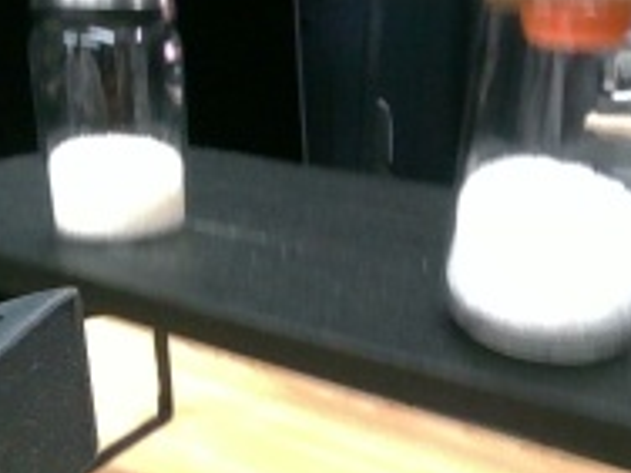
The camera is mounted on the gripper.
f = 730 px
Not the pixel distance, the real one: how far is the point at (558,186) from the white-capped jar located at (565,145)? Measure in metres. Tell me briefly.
Best guess: 0.011 m.
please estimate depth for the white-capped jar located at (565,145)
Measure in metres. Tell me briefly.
0.196 m from the camera.
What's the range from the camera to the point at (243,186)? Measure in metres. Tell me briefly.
Roughly 0.393 m.
